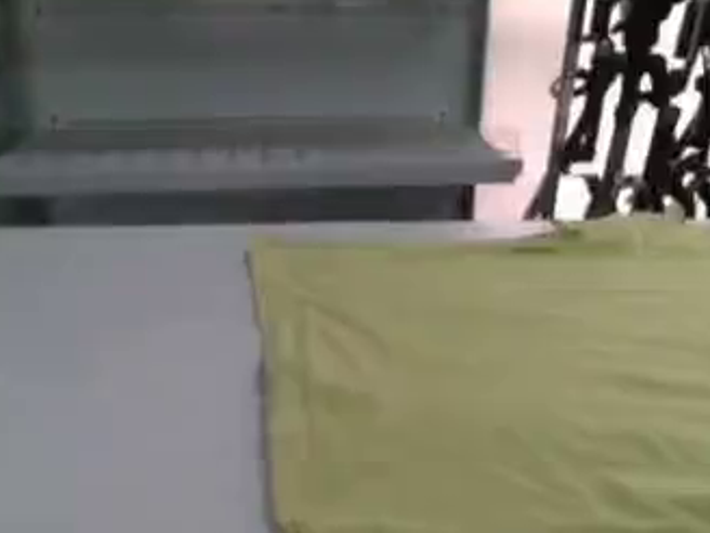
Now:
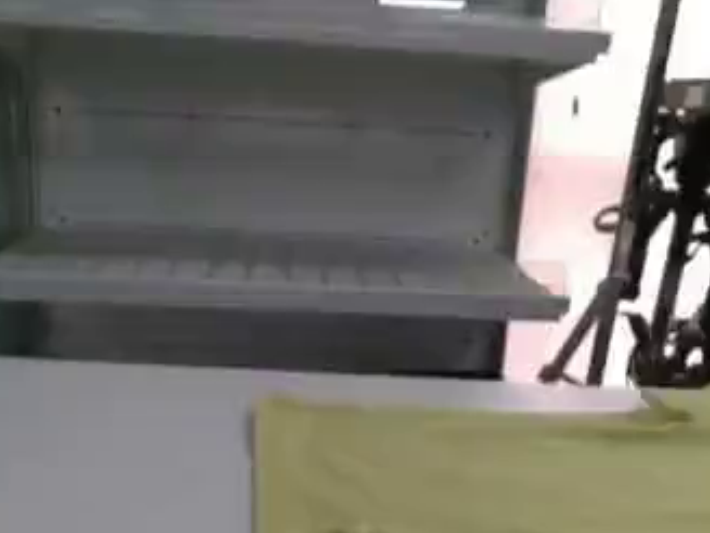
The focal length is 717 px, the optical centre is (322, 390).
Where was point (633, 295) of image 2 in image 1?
[589, 157]
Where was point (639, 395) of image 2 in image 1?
[553, 224]
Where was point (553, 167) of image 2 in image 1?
[511, 40]
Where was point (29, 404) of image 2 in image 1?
[80, 255]
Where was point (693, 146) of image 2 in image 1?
[637, 8]
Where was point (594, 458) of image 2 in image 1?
[506, 265]
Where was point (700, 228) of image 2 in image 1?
[645, 88]
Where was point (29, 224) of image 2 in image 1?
[26, 125]
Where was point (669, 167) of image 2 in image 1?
[617, 31]
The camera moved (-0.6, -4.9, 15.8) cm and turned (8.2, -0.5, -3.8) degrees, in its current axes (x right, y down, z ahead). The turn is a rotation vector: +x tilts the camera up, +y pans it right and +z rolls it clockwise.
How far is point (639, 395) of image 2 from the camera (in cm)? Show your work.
In image 1: (553, 224)
Lens distortion: small
With the camera's turn undone = (553, 224) rotated by (-8.2, 0.5, 3.8) degrees = (562, 344)
Disparity in x = 562 - 639 = -77 px
Pixels from centre = 562 - 322 = 240 px
Depth = (focal length * move right - pixels from centre * move ahead) / disparity = (717 * (-0.6) - 240 * 15.8) / (-77) = (-430.2 - 3792) / (-77) = -4222.2 / (-77) = 54.8 cm
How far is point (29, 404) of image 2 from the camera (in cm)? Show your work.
In image 1: (80, 255)
Lens distortion: small
With the camera's turn undone = (80, 255) rotated by (-8.2, 0.5, 3.8) degrees = (97, 344)
Disparity in x = 97 - 29 = 68 px
Pixels from centre = 97 - 322 = -225 px
Depth = (focal length * move right - pixels from centre * move ahead) / disparity = (717 * (-0.6) - (-225) * 15.8) / 68 = (-430.2 - (-3555)) / 68 = 3124.8 / 68 = 46.0 cm
